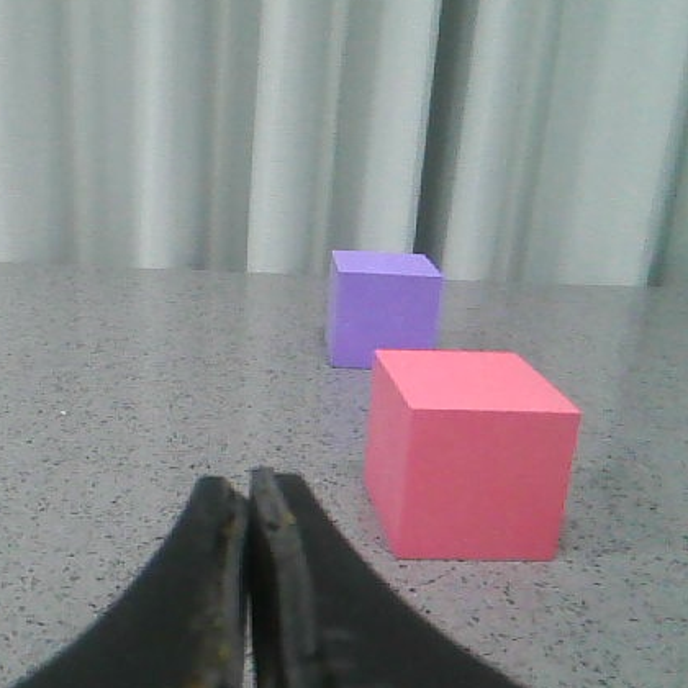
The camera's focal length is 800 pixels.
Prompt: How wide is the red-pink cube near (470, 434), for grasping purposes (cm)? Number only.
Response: 8.2

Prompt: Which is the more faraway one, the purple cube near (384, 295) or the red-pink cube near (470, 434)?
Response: purple cube

